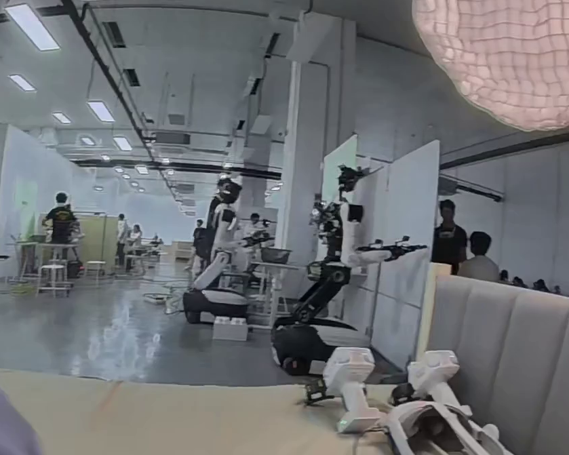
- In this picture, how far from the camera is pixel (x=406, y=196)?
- It's 3.106 m away.
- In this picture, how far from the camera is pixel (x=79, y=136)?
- It's 6.891 m away.
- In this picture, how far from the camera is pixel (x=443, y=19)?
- It's 1.227 m away.
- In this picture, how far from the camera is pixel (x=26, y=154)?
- It's 6.033 m away.
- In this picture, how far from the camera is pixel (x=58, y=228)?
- It's 5.736 m away.
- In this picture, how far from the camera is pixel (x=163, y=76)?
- It's 6.982 m away.
